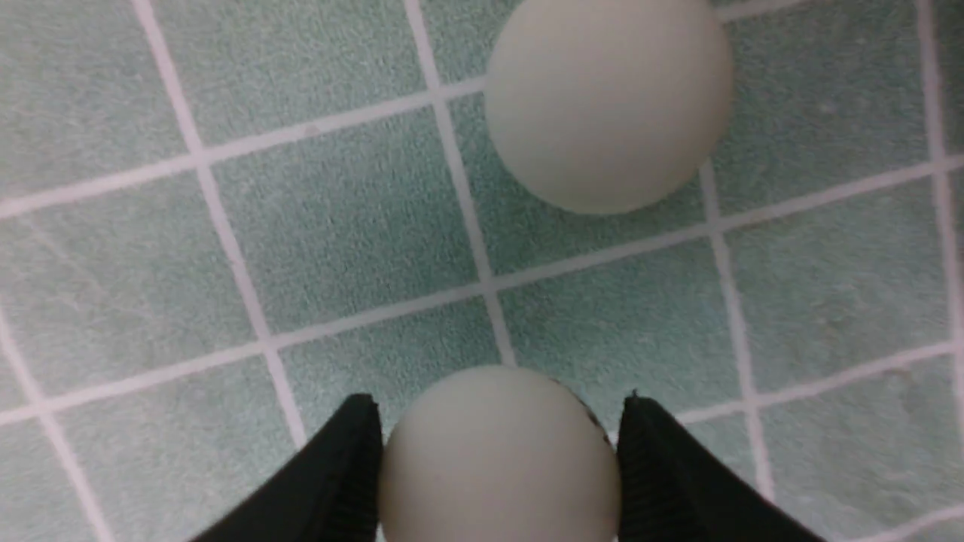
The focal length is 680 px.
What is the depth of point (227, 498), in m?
0.142
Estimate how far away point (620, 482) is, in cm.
11.0
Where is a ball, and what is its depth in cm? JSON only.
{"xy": [500, 467], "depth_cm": 9.5}
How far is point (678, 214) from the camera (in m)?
0.136
